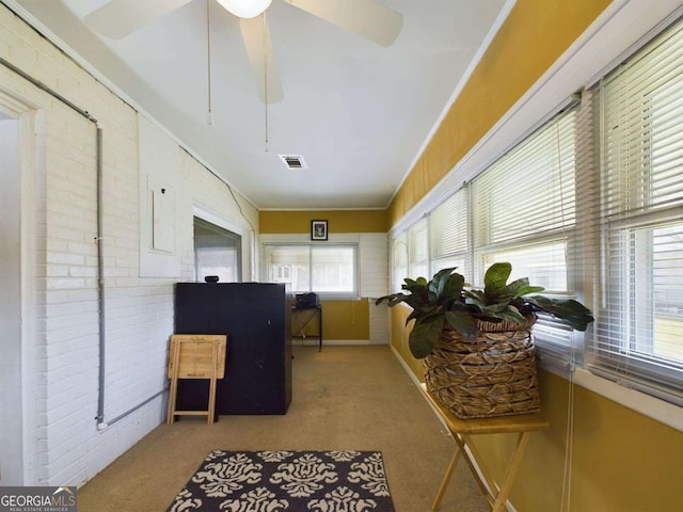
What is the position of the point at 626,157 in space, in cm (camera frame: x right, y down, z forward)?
(87, -30, 91)

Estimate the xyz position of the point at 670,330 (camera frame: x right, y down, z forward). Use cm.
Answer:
(87, 20, 79)

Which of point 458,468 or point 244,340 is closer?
point 458,468

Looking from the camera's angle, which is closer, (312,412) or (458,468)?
(458,468)

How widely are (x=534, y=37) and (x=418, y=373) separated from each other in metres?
2.95

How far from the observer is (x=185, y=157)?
2.95 m

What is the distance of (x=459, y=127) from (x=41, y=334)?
2.72m

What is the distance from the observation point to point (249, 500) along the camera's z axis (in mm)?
1622

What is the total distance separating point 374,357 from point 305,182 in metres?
2.76

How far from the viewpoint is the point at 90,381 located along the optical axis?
181cm

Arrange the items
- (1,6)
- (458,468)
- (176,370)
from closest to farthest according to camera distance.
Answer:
(1,6) < (458,468) < (176,370)

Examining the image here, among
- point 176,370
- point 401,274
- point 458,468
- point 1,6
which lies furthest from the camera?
point 401,274

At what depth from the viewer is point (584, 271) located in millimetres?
1039

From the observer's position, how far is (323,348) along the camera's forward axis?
5133mm

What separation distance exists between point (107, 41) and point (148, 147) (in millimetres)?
895

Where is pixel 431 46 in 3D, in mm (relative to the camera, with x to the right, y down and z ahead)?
(496, -1154, 1629)

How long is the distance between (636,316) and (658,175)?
41 centimetres

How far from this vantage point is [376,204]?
522cm

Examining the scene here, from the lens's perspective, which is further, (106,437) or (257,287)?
(257,287)

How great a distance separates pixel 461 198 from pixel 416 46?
1031 millimetres

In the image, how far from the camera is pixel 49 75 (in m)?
1.61

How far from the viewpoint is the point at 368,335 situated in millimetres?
5395

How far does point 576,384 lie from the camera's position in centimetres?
105
